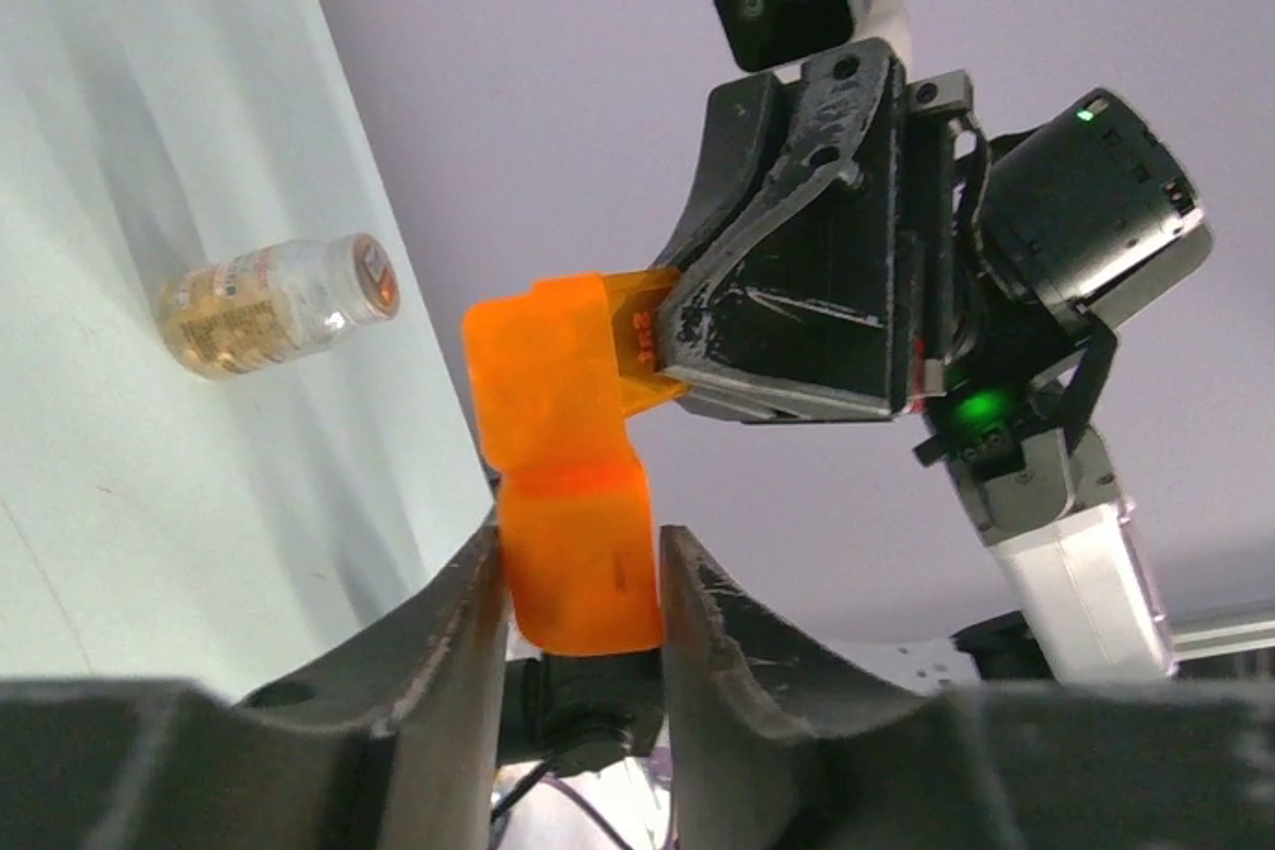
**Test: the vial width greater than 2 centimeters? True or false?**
True.

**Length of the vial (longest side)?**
10.4 centimeters.

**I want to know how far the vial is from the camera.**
34.0 centimeters.

